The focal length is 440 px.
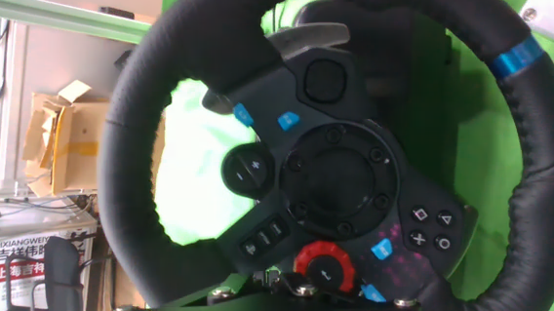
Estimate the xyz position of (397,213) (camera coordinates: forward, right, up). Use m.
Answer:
(0.265, 0.072, -0.035)

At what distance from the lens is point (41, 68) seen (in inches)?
64.69

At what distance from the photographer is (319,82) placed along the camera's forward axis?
262 mm

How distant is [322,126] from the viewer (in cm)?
26.6

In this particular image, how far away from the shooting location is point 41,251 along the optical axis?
2.518 metres

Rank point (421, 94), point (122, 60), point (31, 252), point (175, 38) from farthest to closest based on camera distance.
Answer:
1. point (31, 252)
2. point (122, 60)
3. point (421, 94)
4. point (175, 38)

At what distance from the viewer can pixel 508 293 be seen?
0.814 feet

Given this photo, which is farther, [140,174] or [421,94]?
[421,94]

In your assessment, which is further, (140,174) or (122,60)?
(122,60)

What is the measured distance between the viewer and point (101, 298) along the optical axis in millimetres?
2713

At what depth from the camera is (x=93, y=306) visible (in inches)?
105.72

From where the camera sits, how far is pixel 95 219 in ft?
8.979

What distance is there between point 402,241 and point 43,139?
1681 millimetres

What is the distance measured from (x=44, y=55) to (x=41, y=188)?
0.501 meters

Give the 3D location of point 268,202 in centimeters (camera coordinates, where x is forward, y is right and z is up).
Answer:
(26.8, -0.5, -2.9)

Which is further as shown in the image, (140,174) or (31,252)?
(31,252)

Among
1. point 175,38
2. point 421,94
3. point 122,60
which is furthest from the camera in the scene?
point 122,60

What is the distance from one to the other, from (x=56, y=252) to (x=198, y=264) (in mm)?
2442

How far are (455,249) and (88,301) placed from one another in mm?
2819

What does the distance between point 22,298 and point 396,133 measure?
2772 millimetres

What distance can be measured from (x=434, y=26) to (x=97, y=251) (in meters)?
2.756

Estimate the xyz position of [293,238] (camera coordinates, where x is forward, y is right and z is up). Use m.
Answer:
(0.270, 0.010, -0.051)

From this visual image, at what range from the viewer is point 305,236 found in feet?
0.887
